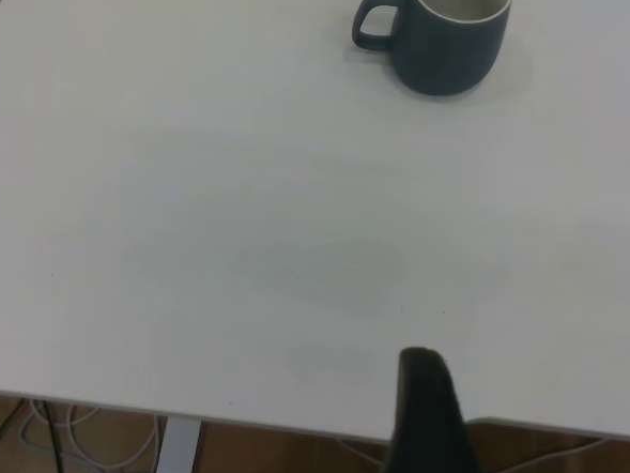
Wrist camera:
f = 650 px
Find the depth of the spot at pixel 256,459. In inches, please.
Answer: Roughly 55.1 in from the viewpoint.
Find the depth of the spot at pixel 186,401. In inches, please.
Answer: Roughly 18.1 in from the viewpoint.
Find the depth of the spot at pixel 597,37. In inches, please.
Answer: Roughly 24.7 in from the viewpoint.
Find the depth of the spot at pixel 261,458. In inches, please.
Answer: Roughly 55.2 in from the viewpoint.
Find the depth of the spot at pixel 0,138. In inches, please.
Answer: Roughly 21.5 in from the viewpoint.
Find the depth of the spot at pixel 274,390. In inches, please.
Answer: Roughly 18.4 in from the viewpoint.
